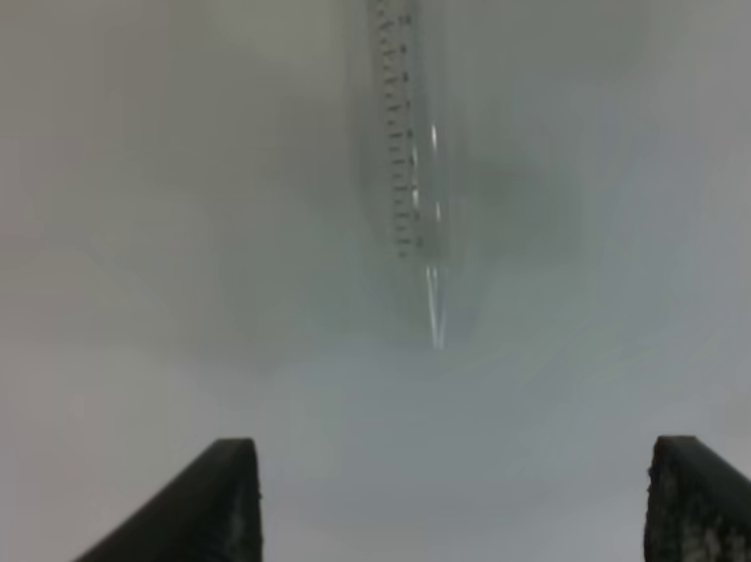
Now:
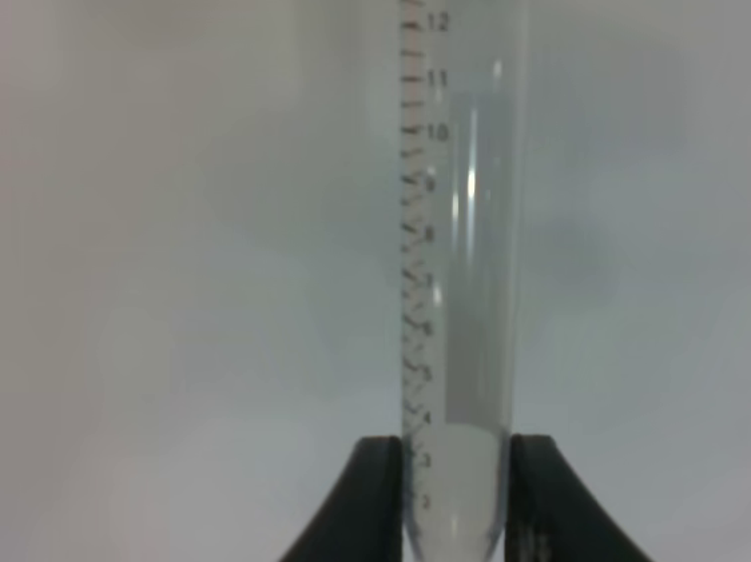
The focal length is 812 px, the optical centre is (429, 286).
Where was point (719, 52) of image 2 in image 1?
out of view
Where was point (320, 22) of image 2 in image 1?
out of view
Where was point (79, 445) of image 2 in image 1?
out of view
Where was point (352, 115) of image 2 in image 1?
out of view
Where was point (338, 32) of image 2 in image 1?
out of view
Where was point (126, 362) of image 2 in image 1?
[9, 43]
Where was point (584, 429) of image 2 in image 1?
[503, 68]
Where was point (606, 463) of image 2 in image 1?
[529, 102]
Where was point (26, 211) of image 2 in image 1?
out of view
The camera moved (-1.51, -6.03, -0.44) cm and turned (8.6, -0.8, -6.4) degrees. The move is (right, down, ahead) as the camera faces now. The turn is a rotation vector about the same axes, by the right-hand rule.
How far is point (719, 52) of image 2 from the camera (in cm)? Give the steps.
Same point in image 1: out of view, so can't triangulate
Depth ≈ 22.4 cm
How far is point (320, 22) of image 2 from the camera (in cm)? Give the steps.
Same point in image 1: out of view, so can't triangulate
Depth ≈ 22.0 cm
